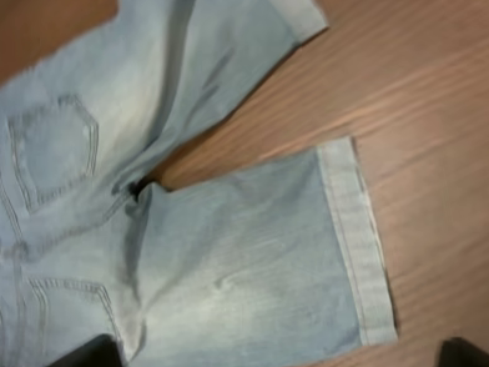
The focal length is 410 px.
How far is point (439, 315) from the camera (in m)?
0.37
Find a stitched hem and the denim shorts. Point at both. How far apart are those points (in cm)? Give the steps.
Stitched hem: at (344, 185), depth ≈ 40.1 cm
Denim shorts: at (222, 271), depth ≈ 43.8 cm
Gap in the image plane ≈ 15.5 cm
Depth gap = 43.8 - 40.1 = 3.7 cm
Distance = √(gap in the image plane² + depth gap²) = √(15.5² + 3.7²) = 15.9 cm
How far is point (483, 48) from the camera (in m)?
0.37
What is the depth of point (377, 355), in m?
0.38
